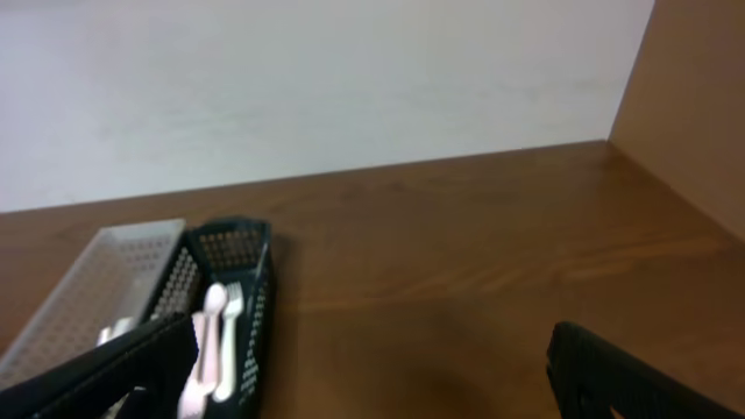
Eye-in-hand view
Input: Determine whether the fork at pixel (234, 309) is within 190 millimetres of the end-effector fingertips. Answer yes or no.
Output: No
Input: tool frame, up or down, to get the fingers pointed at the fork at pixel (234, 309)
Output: Down
